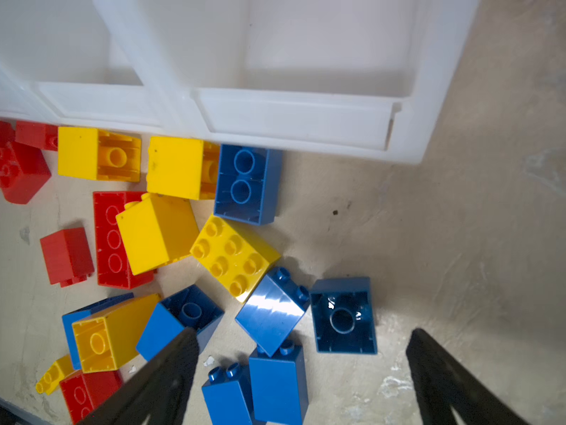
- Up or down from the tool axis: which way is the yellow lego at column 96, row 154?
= up
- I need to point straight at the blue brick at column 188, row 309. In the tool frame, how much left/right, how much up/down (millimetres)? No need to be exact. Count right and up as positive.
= (-82, -44)
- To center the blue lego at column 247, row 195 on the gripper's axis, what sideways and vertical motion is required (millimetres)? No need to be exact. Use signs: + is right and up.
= (-36, 30)
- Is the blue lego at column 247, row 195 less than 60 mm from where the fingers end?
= No.
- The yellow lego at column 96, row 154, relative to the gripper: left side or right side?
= left
